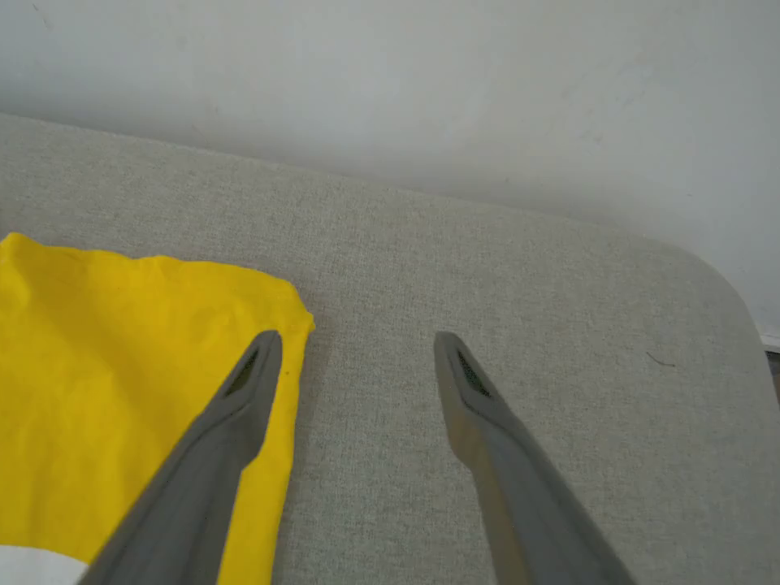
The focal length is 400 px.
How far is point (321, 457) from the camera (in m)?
0.19
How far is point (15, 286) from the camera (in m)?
0.19
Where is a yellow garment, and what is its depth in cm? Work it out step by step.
Location: (41, 356)
Endpoints: (32, 546), (78, 250)
Span in the image = √((78 − 32)² + (546 − 250)²) = 300 px
Physical span ≈ 13.9 cm
Distance from the camera = focal length × physical span / span in the image = 400 × 13.9 / 300 = 18.5 cm
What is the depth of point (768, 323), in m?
0.56
